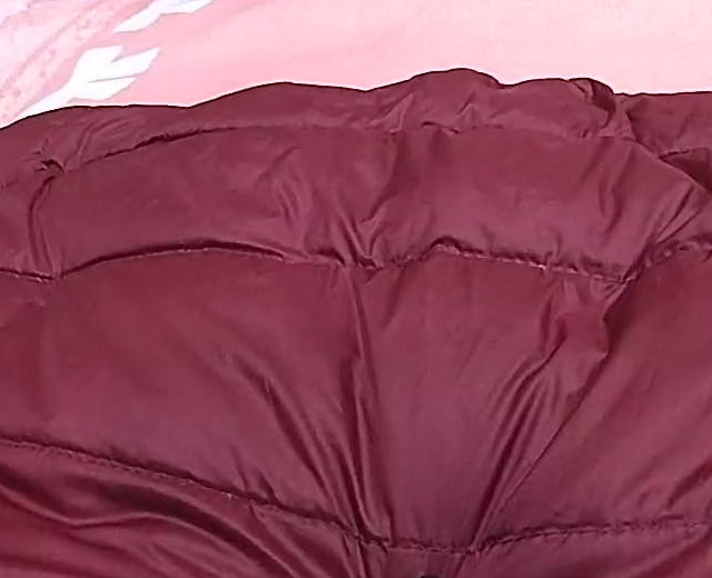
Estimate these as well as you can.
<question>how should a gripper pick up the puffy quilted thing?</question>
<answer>pinch a raised fold gently and lift slowly so the thin, shiny fabric doesn't snag or tear.</answer>
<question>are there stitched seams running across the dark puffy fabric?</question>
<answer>yes, several stitched seams run across it.</answer>
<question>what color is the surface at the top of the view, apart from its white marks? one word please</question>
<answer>pink</answer>
<question>How much farther from the viewer is the surface at 176,231 than the surface at 388,340? Measure in m. No need to be exact.</question>
<answer>0.05 metres</answer>
<question>Determine whether the surface at 473,148 is positioned farther from the camera than the maroon jacket at 605,382.</question>
<answer>Yes</answer>
<question>depth from camera for the surface at 686,338
Measure in m. No need to be exact.</question>
<answer>0.12 metres</answer>
<question>What distance is there between the maroon jacket at 605,382 and the surface at 176,231? Measure in m. No need to be exact.</question>
<answer>0.12 metres</answer>
